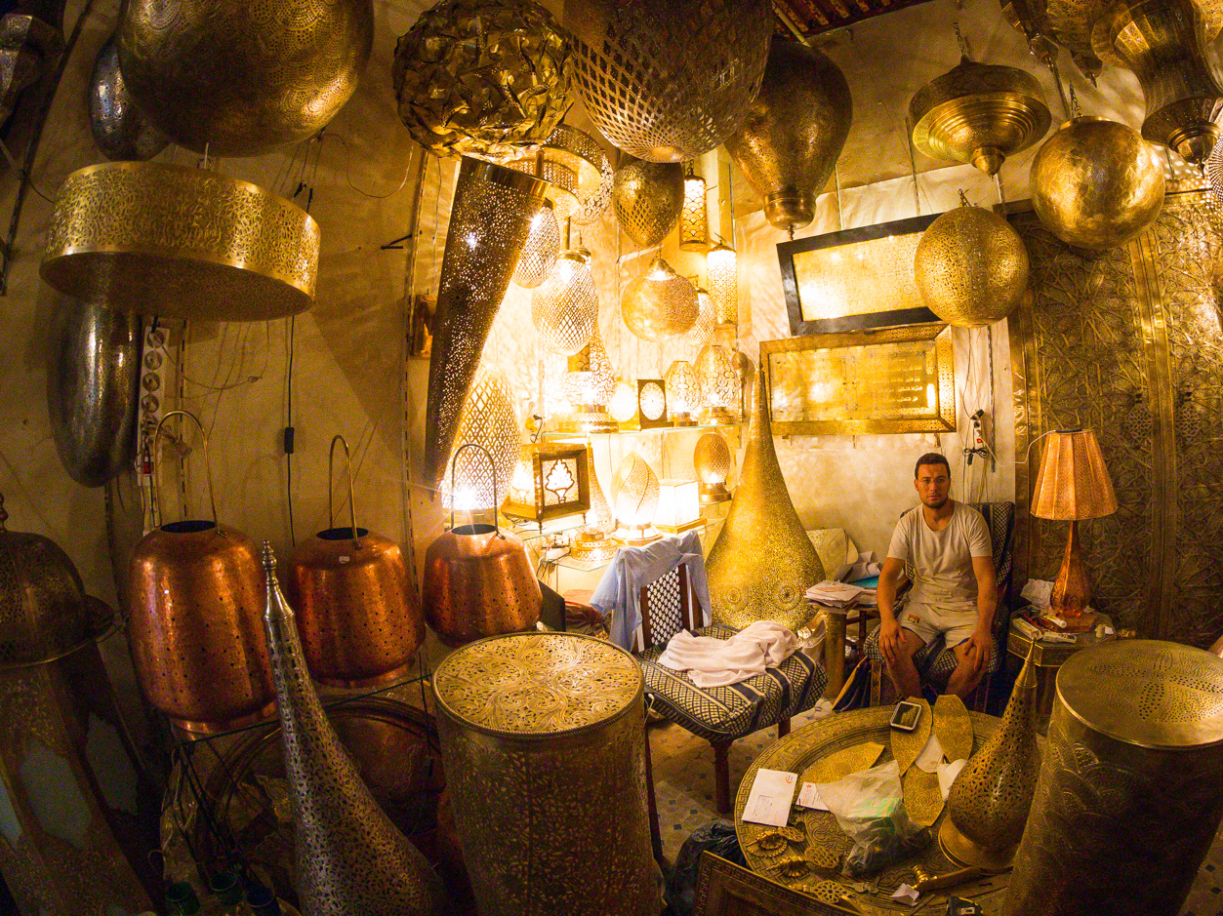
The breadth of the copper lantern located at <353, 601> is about 0.30 metres.
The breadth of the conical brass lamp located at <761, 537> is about 0.53 metres.
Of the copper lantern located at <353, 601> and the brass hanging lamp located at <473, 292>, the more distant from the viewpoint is the brass hanging lamp.
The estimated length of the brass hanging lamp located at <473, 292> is 0.92 metres.
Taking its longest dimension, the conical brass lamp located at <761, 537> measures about 1.40 metres.
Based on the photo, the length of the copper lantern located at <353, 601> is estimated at 0.60 metres.
